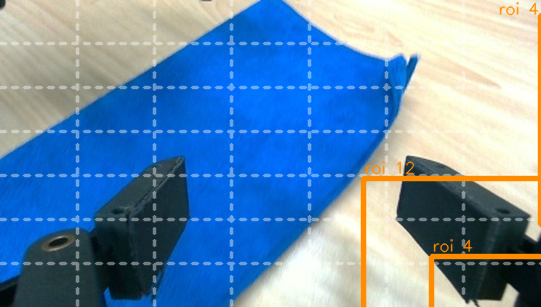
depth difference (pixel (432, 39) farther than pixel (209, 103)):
32 mm.
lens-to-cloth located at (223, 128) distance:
173 mm.
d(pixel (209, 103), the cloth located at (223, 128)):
23 mm.
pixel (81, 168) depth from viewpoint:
160 mm.
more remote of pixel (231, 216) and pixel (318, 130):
Pixel (318, 130).
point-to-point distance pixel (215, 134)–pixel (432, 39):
184 mm.
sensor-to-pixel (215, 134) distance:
170 mm.
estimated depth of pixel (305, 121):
174 mm.
